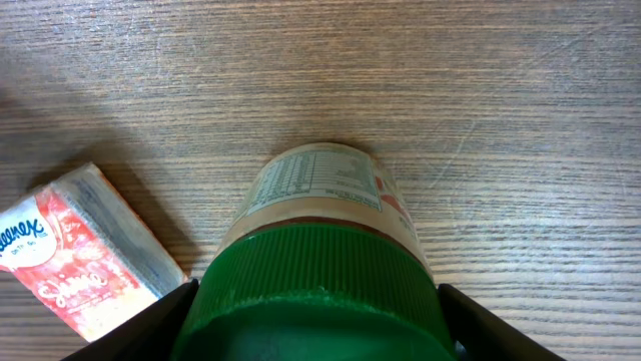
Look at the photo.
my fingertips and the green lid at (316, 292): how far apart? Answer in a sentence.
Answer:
The gap between the jaw tips and the green lid at (316, 292) is about 39 mm.
